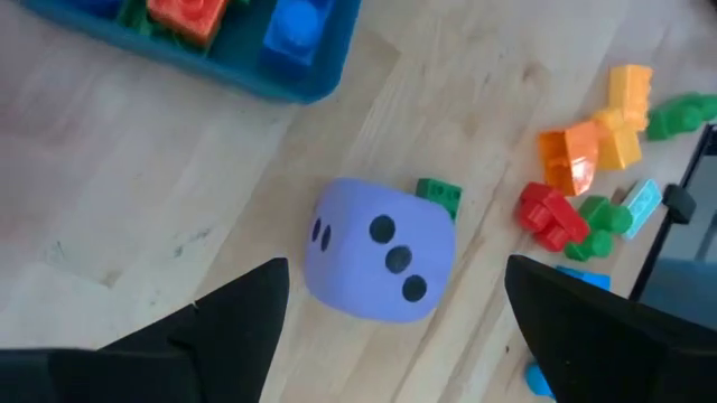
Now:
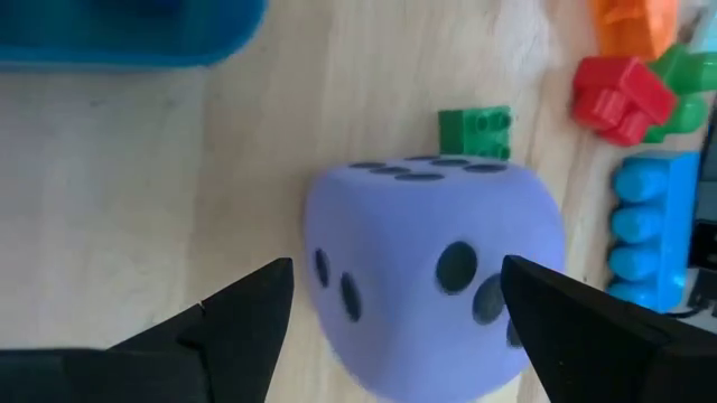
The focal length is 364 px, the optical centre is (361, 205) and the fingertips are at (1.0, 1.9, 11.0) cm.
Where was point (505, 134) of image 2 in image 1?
[456, 204]
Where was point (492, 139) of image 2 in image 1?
[445, 202]
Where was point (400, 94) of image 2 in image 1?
[397, 158]
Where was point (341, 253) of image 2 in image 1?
[329, 215]
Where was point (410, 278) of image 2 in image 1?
[356, 225]
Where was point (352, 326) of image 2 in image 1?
[321, 254]
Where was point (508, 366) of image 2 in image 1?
[401, 310]
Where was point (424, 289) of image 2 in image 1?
[361, 233]
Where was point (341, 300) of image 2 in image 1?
[319, 242]
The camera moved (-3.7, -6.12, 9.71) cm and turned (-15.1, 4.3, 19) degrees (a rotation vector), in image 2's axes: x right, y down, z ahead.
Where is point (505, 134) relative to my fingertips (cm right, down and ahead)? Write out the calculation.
Same point in image 1: (456, 204)
Lens distortion: small
Corrected for the turn = (456, 204) rotated by (15.1, -4.3, -19) degrees = (410, 80)
Shift in x = 410 - 505 = -95 px
Pixels from centre = 410 - 361 = 49 px
Depth = (focal length · move right - pixels from centre · move ahead) / shift = (364 · (-3.7) - 49 · 9.71) / (-95) = (-1346.8 - 475.79) / (-95) = -1822.59 / (-95) = 19.2 cm
Right of the camera = (x - centre x) · depth / focal length = (505 - 361) · 19.2 / 364 = 7.6 cm
Down from the camera = (y - centre y) · depth / focal length = (134 - 205) · 19.2 / 364 = -3.7 cm
Offset = (right, down, depth) - fingertips = (7.6, -3.7, 19.2) - (1.0, 1.9, 11.0) = (6.6, -5.6, 8.2) cm
Between the fingers? no
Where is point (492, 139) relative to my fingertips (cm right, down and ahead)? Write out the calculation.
Same point in image 1: (445, 202)
Lens distortion: small
Corrected for the turn = (445, 202) rotated by (15.1, -4.3, -19) degrees = (398, 82)
Shift in x = 398 - 492 = -94 px
Pixels from centre = 398 - 361 = 37 px
Depth = (focal length · move right - pixels from centre · move ahead) / shift = (364 · (-3.7) - 37 · 9.71) / (-94) = (-1346.8 - 359.27) / (-94) = -1706.07 / (-94) = 18.1 cm
Right of the camera = (x - centre x) · depth / focal length = (492 - 361) · 18.1 / 364 = 6.5 cm
Down from the camera = (y - centre y) · depth / focal length = (139 - 205) · 18.1 / 364 = -3.3 cm
Offset = (right, down, depth) - fingertips = (6.5, -3.3, 18.1) - (1.0, 1.9, 11.0) = (5.5, -5.2, 7.1) cm
Between the fingers? no
